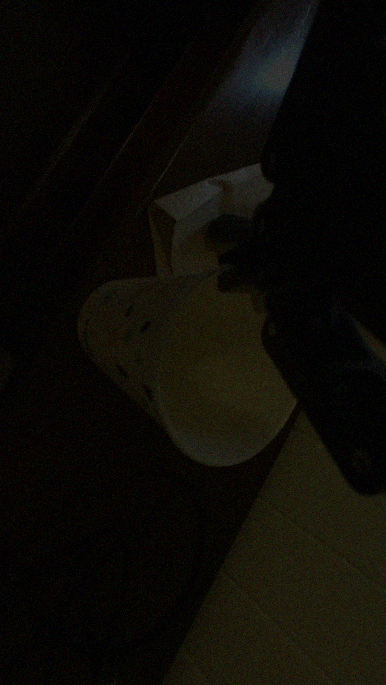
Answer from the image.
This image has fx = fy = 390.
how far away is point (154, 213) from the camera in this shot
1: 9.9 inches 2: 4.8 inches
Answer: 1
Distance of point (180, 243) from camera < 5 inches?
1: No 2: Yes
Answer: 1
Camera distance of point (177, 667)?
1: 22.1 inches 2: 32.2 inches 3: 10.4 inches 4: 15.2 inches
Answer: 4
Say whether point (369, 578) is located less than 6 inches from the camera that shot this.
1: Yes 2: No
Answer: 2
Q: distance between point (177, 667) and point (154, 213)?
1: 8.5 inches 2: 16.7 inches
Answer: 2
